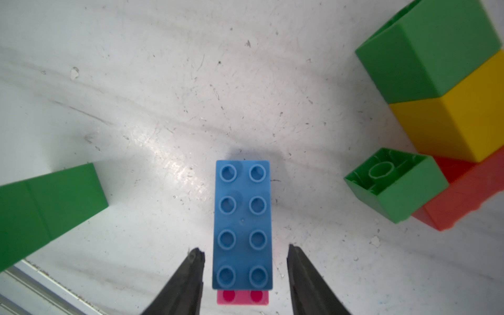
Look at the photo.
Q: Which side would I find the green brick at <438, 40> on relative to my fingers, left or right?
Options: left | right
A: right
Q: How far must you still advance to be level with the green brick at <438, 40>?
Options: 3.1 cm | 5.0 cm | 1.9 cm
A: 3.1 cm
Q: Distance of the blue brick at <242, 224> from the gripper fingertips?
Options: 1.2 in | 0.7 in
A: 0.7 in
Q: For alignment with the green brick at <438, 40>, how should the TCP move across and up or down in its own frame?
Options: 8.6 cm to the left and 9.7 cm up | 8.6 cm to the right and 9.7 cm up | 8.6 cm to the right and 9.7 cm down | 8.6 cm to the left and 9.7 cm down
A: 8.6 cm to the right and 9.7 cm up
